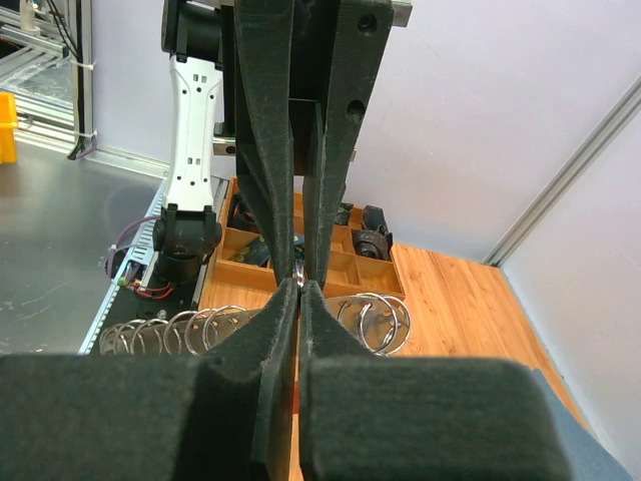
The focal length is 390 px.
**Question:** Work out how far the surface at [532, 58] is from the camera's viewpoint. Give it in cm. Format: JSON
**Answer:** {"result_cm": 73.6}

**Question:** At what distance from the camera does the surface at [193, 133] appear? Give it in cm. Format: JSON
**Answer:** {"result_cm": 50.5}

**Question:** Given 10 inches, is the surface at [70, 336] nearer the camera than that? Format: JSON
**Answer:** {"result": false}

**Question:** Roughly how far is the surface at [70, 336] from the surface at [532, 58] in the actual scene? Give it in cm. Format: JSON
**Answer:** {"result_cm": 90.1}

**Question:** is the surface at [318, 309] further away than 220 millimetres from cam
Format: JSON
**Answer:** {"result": false}

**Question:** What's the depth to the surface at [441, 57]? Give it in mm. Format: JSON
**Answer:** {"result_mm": 729}

